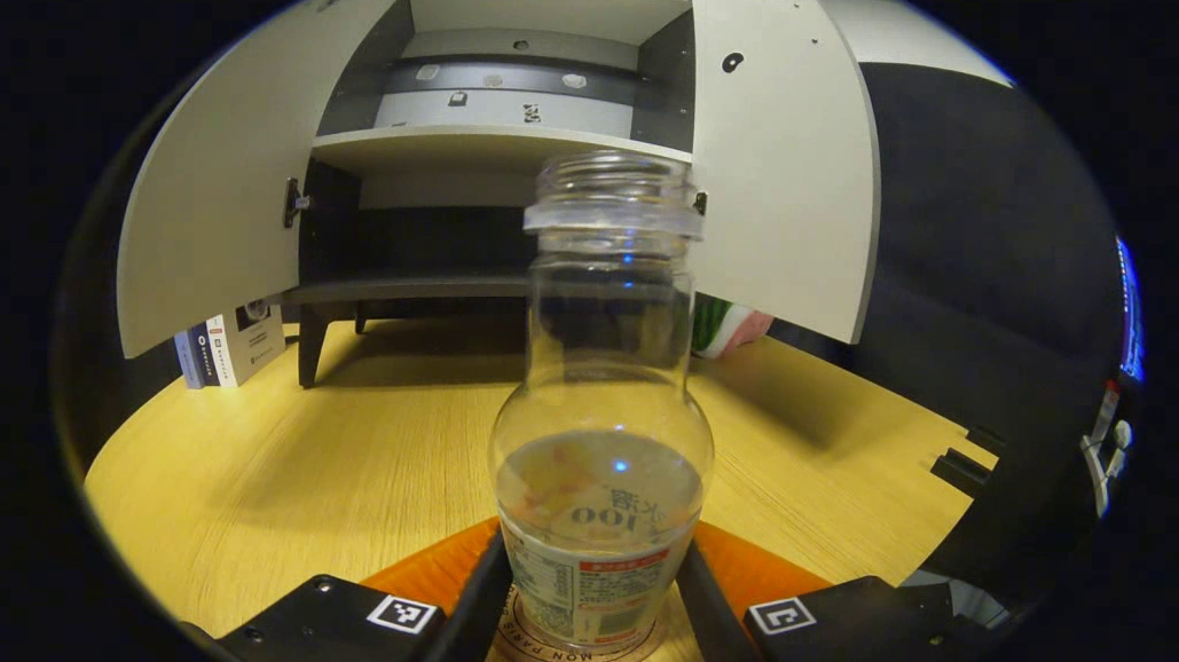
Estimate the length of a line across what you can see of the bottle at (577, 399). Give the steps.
Real size ≈ 4.7 cm
Endpoints: (509, 399), (692, 399)
Size in pixels = 692 − 509 = 183 px
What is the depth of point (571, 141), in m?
0.33
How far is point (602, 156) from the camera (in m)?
0.07
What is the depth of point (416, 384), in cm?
39.2
